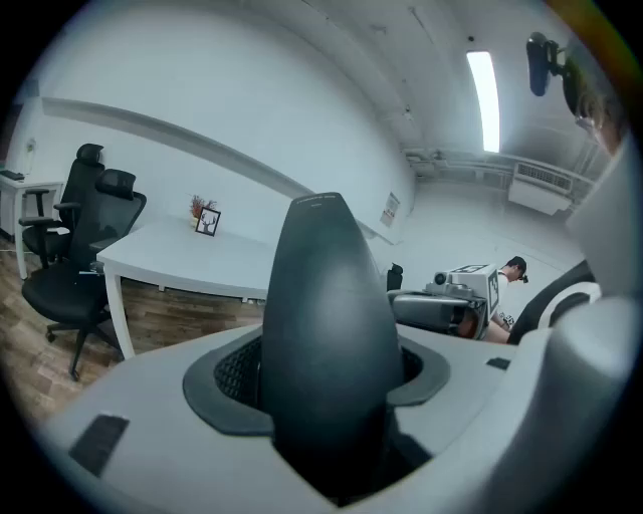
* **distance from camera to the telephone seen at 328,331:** 7.6 cm
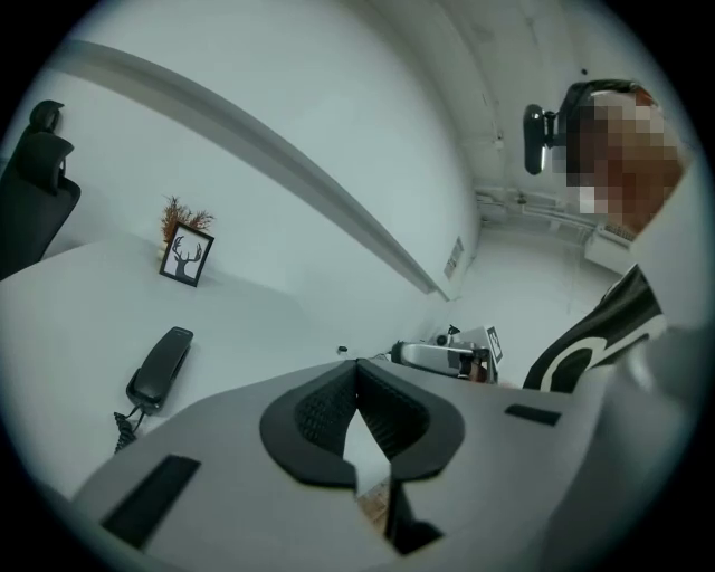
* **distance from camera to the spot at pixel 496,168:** 140.3 cm
